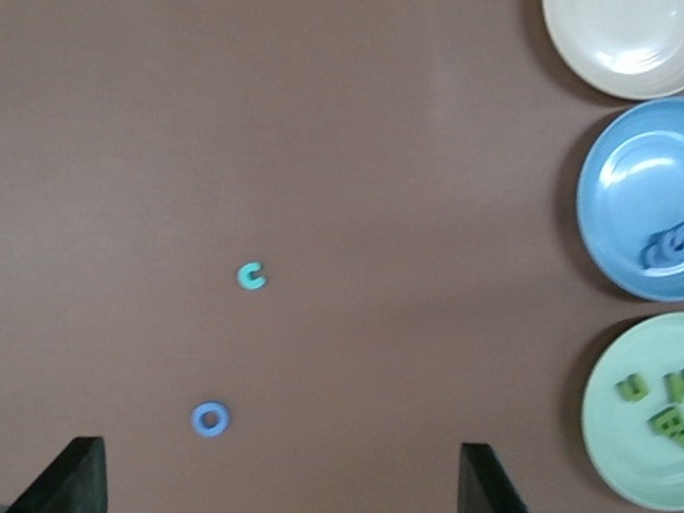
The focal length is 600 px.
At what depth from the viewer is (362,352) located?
591 millimetres

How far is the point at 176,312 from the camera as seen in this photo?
568 mm

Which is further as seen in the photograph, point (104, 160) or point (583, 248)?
point (583, 248)

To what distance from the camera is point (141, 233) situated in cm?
56.0

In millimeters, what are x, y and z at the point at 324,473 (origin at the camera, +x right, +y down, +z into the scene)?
(-17, 213, 593)

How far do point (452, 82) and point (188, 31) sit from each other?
25.7 cm

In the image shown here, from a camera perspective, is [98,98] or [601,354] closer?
[98,98]

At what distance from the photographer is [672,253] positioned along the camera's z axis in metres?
0.609

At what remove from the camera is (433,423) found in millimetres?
603

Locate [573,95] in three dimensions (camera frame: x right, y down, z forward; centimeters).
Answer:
(22.9, -16.1, 60.1)

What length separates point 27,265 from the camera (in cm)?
55.0

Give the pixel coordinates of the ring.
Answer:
[211,419]

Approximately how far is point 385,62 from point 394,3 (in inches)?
2.27

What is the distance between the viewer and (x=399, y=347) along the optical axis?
59.5 cm

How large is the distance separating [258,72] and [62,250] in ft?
0.817

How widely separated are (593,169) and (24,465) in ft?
2.022

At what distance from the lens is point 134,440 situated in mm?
570
